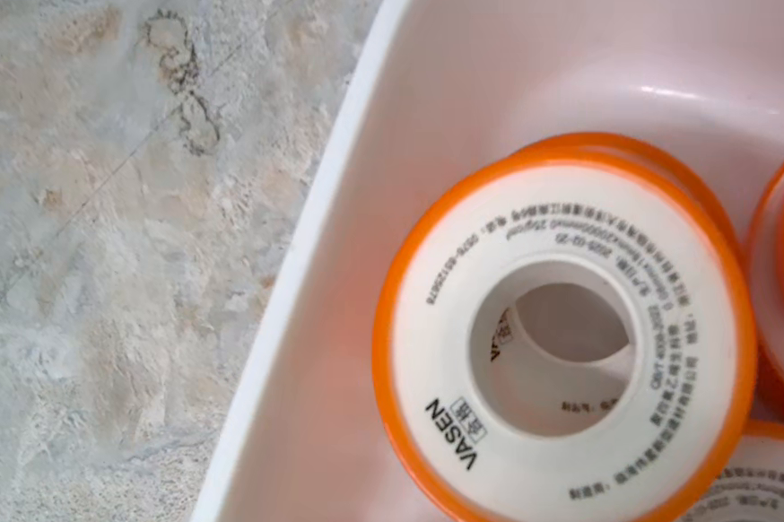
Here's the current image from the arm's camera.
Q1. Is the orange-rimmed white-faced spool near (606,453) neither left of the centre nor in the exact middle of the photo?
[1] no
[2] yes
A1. 2

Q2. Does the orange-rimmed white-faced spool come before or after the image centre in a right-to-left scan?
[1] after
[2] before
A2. 2

